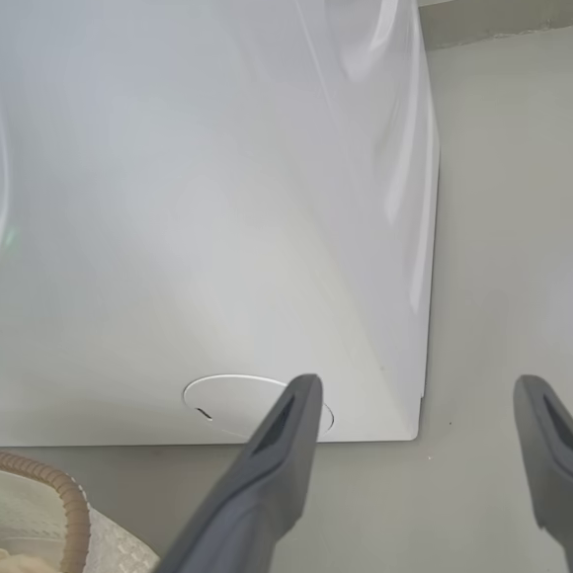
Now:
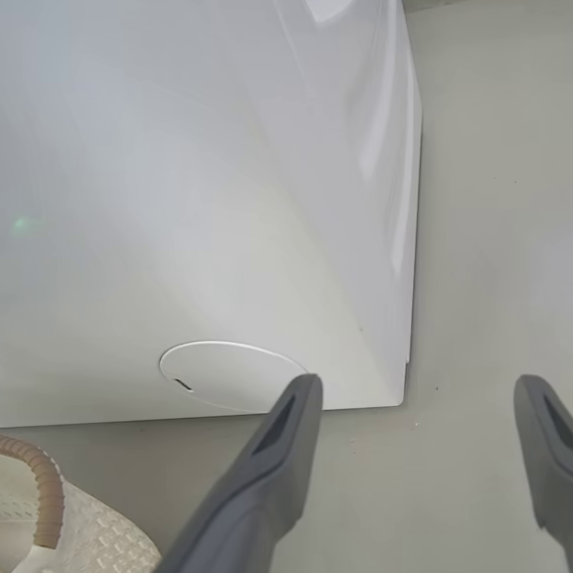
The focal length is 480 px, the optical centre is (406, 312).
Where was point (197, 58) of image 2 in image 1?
[247, 125]
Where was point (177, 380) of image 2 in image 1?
[198, 409]
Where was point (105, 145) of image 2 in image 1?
[154, 196]
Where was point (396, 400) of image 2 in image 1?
[410, 434]
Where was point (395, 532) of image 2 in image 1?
[406, 566]
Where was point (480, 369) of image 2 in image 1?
[493, 406]
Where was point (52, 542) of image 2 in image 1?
[78, 570]
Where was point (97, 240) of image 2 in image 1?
[136, 279]
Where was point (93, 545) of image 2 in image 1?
[114, 572]
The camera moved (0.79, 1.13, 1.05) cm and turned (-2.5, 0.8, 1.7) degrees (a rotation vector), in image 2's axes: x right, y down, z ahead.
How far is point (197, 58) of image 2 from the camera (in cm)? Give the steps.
In image 1: (247, 125)
Lens distortion: too large to triangulate
Estimated depth ≈ 15.0 cm
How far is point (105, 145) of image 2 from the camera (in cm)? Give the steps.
In image 1: (154, 196)
Lens distortion: too large to triangulate
Estimated depth ≈ 17.7 cm
